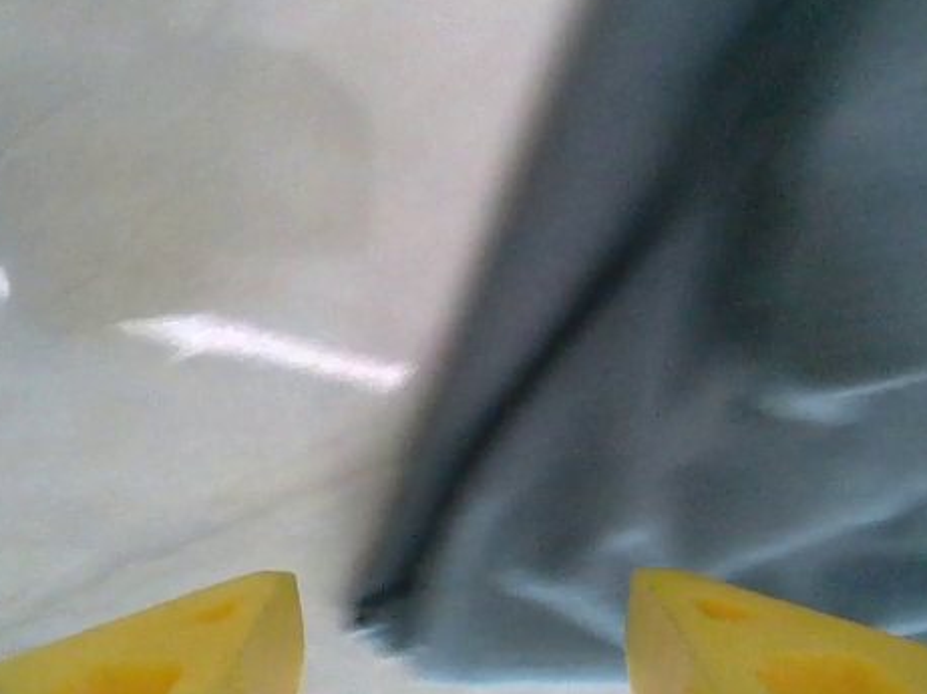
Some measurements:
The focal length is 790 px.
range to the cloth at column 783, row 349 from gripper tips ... 0.092 meters
